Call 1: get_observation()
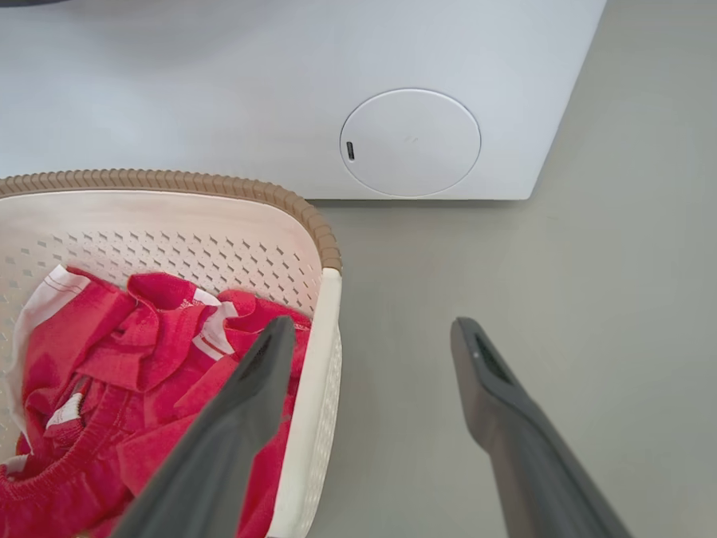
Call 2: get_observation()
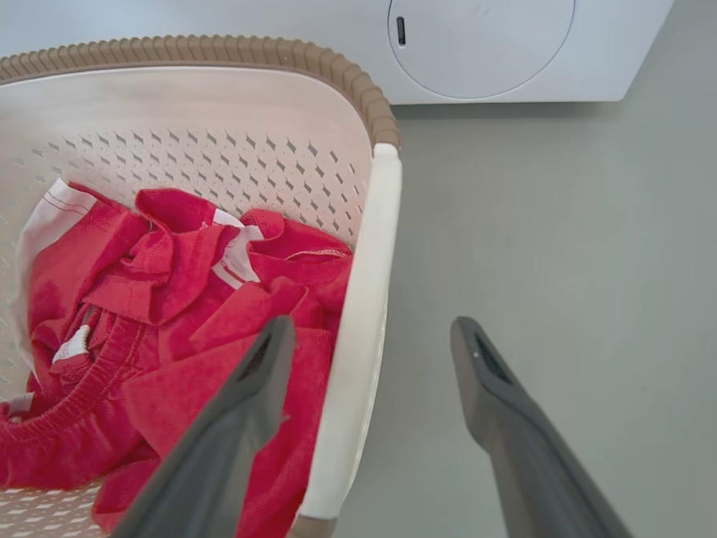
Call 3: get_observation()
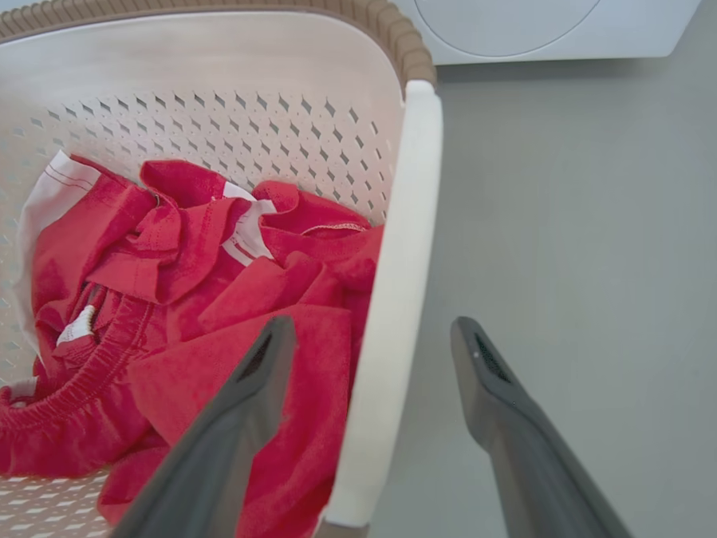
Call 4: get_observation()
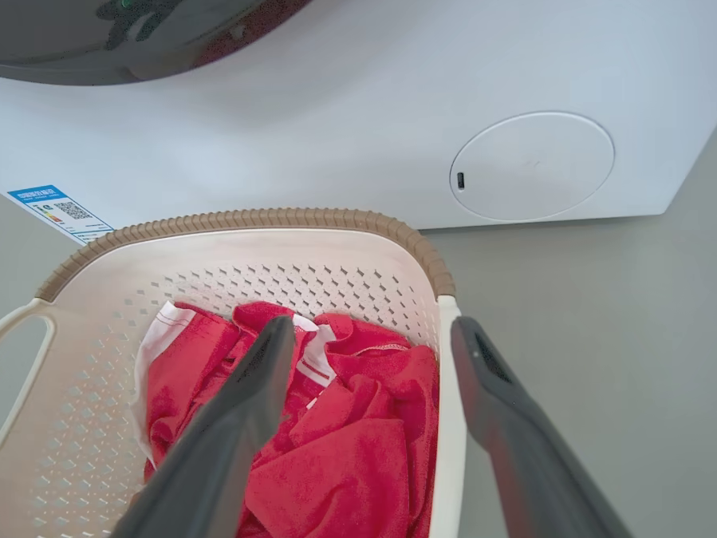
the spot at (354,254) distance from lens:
8.6 inches.
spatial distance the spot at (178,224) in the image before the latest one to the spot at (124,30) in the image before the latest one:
3.4 inches.
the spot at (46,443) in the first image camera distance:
9.5 inches.
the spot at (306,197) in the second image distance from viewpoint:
8.4 inches.
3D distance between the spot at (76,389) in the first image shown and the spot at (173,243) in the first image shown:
4.6 inches.
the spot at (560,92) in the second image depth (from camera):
9.4 inches.
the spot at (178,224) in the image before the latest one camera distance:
8.4 inches.
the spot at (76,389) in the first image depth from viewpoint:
9.9 inches.
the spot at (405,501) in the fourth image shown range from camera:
8.1 inches.
